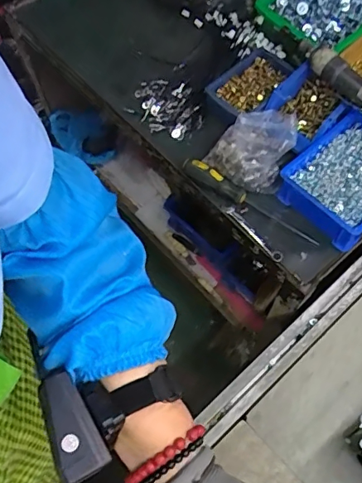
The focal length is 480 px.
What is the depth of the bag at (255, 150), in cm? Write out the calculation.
Edge pixels: (284, 113), (233, 184)
Actual span: about 13.8 cm
Apparent span = sqrt((284 - 233)^2 + (184 - 113)^2) = 87 px
Distance = focal length * actual span / apparent span = 480 * 13.8 / 87 = 76.1 cm
